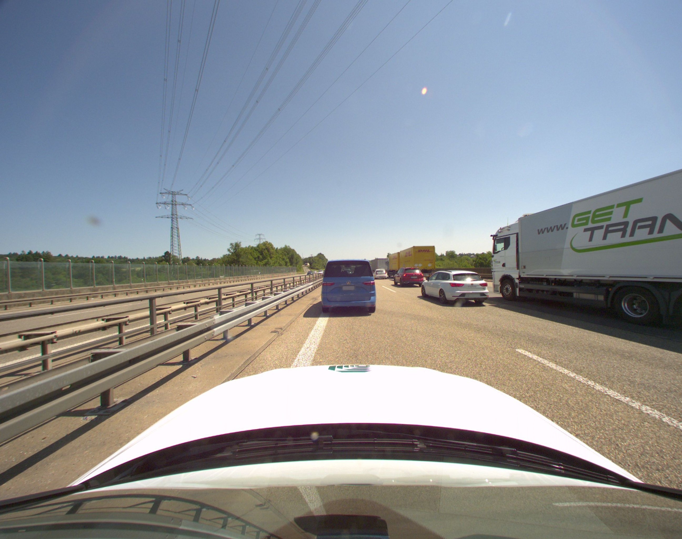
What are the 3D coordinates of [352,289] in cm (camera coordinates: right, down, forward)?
(23, 70, 851)

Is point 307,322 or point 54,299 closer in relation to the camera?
point 307,322

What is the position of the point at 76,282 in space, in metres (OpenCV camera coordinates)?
(-23.89, 1.24, 22.65)

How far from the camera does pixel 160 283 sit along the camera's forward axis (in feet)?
107

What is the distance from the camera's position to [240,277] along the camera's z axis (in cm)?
5760

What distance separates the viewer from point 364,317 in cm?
801

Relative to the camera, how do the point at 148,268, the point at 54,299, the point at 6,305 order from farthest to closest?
the point at 148,268, the point at 54,299, the point at 6,305

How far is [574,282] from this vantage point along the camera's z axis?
9.20m

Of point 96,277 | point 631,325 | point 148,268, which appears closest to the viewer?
point 631,325

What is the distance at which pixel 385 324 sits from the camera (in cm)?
695

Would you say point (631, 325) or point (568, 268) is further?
point (568, 268)

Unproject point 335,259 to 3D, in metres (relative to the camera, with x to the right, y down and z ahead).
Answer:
(-0.35, -0.29, 9.01)

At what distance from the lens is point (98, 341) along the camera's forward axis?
637 centimetres

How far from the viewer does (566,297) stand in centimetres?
863

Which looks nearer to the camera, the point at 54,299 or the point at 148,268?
the point at 54,299

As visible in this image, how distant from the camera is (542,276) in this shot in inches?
383

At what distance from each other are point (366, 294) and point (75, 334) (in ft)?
22.2

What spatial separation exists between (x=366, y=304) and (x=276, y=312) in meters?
3.08

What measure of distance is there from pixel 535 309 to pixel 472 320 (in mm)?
3431

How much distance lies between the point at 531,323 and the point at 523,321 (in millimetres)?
226

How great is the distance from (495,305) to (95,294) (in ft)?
103

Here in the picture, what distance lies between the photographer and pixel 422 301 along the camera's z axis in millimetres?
11466

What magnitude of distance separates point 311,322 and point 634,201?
9131 mm
